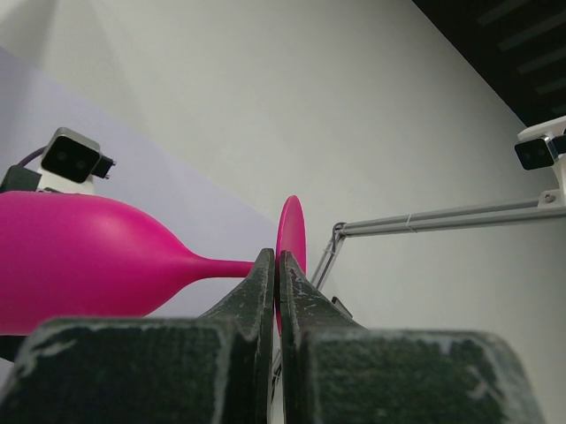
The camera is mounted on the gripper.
Between the spot at pixel (348, 268) and the spot at pixel (189, 384), the one that comes first in depth is the spot at pixel (189, 384).
The spot at pixel (510, 118) appears at a camera distance of 181.0 centimetres.
From the lens, the spot at pixel (388, 228) is about 77.4 centimetres away.
In this image, the depth of the spot at pixel (503, 399) is roughly 3.4 centimetres.
A straight line from the spot at pixel (348, 268) to the spot at pixel (503, 399) would be 115.0 centimetres long.
The real-world distance between the spot at pixel (510, 118) and the spot at pixel (189, 384) is approximately 221.5 centimetres.
The z-distance from the camera to the spot at pixel (175, 68) is 96.4 centimetres.
Measured in 3D, the distance from the spot at pixel (175, 68) to the spot at pixel (388, 228) is 72.1 centimetres.
